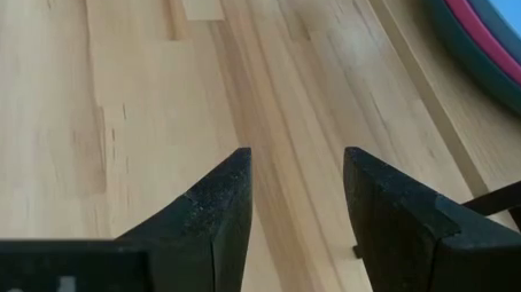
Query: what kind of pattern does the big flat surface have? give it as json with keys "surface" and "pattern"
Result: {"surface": "light wood", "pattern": "wood grain in long strips of varying tan shades"}
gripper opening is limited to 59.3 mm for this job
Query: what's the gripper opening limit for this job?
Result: 59.3 mm
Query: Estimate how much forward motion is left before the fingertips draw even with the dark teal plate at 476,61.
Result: Around 11.5cm.
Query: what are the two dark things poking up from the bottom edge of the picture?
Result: they're the black fingers of the gripper.
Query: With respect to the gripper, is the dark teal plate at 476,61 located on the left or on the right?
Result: Right.
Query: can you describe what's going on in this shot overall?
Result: a black gripper is held open over a pale wooden surface, with nothing between its fingers. some rounded layered items in dark teal, pink and blue are partly visible in the top right corner, and a thin dark piece sticks in from the right.
